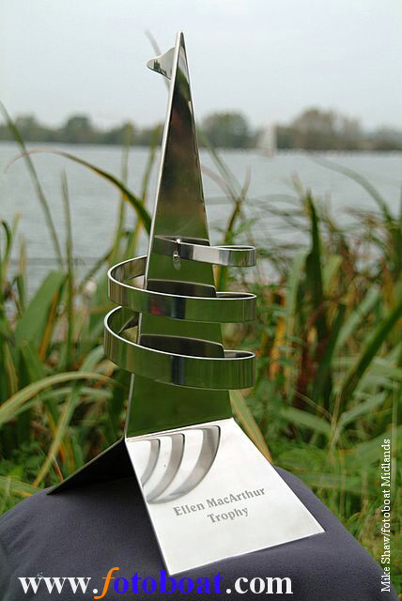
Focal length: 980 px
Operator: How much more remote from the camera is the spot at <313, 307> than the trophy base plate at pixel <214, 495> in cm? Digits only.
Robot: 64.6
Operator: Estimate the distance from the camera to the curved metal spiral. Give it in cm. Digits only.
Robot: 63.1
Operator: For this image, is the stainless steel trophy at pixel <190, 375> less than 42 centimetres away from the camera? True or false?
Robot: false
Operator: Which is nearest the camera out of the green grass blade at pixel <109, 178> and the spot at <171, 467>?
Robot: spot at <171, 467>
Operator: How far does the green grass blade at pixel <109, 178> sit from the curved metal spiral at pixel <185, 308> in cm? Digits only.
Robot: 38.9
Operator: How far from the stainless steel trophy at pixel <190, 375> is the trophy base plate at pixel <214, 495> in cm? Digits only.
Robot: 8.0
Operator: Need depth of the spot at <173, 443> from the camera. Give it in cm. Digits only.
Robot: 66.1
